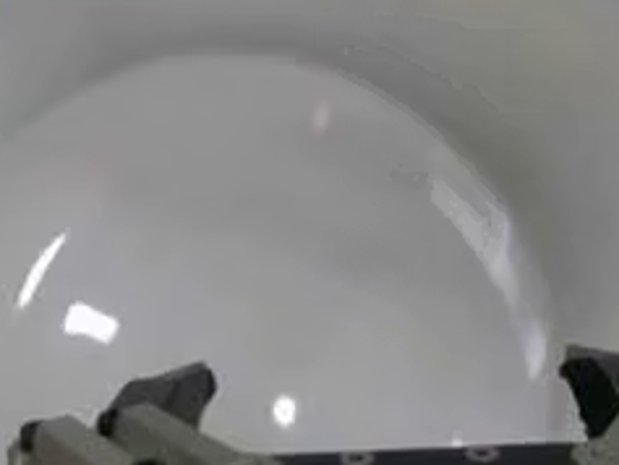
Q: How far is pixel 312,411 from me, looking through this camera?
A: about 0.448m
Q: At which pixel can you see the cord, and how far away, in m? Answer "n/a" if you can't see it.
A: n/a
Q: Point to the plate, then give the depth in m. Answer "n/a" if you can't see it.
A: 259,280, 0.441m
